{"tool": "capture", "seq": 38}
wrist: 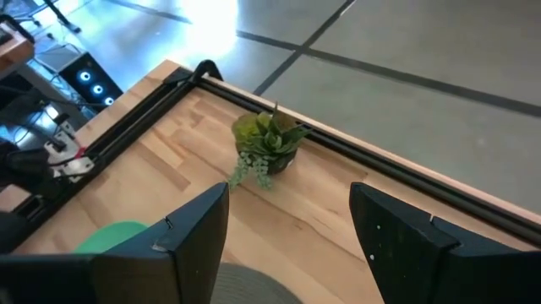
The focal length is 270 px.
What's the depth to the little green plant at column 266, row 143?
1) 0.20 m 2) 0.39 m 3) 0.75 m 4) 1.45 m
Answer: 2) 0.39 m
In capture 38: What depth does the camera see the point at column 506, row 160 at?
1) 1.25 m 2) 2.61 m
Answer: 1) 1.25 m
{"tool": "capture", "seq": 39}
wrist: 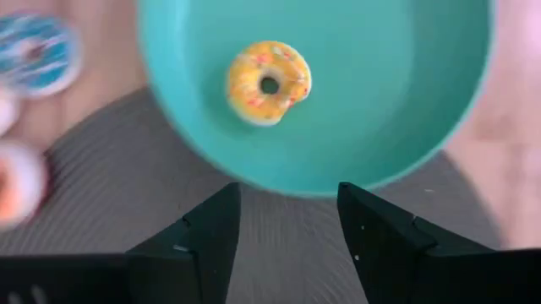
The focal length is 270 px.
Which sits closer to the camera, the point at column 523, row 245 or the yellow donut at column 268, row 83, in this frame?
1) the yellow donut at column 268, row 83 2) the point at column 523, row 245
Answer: 1) the yellow donut at column 268, row 83
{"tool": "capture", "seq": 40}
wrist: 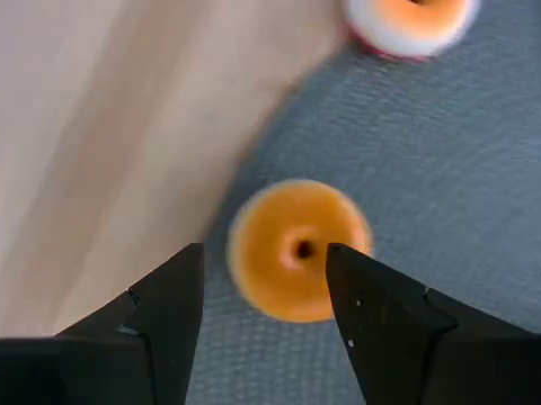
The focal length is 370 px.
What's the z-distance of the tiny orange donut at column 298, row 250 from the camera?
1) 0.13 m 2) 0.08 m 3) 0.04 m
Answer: 1) 0.13 m
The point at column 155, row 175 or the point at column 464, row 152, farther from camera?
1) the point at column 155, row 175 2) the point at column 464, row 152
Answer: 2) the point at column 464, row 152
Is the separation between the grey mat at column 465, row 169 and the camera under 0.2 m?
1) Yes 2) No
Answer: 1) Yes
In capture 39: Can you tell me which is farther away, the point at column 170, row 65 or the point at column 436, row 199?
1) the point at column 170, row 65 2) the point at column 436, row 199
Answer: 2) the point at column 436, row 199
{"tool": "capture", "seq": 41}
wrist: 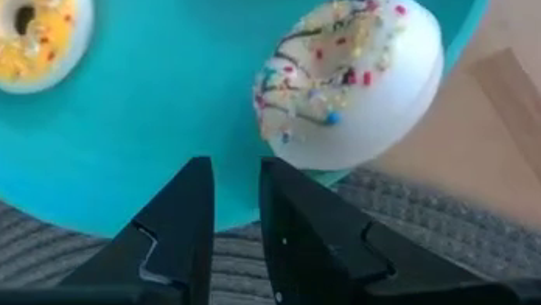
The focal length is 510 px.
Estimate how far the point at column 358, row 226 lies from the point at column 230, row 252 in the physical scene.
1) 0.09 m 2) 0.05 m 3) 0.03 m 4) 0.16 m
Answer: 1) 0.09 m
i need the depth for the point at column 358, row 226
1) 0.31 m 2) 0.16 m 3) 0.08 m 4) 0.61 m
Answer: 3) 0.08 m
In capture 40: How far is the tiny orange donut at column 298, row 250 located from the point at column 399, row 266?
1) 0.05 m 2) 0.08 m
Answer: 1) 0.05 m
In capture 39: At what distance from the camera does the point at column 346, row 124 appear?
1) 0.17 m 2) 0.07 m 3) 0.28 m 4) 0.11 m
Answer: 1) 0.17 m
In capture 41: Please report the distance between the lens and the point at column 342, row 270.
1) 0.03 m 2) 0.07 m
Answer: 2) 0.07 m
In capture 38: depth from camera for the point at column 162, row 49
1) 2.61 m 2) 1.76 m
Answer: 1) 2.61 m
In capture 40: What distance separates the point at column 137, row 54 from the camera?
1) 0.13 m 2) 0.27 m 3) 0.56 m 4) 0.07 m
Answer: 1) 0.13 m
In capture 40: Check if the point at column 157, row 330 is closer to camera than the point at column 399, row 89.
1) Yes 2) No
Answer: 1) Yes
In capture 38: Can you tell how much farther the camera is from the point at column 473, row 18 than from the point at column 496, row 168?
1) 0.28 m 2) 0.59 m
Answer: 2) 0.59 m
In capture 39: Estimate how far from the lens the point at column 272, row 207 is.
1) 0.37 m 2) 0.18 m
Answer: 2) 0.18 m
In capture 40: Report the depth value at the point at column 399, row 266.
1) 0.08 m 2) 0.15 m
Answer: 2) 0.15 m
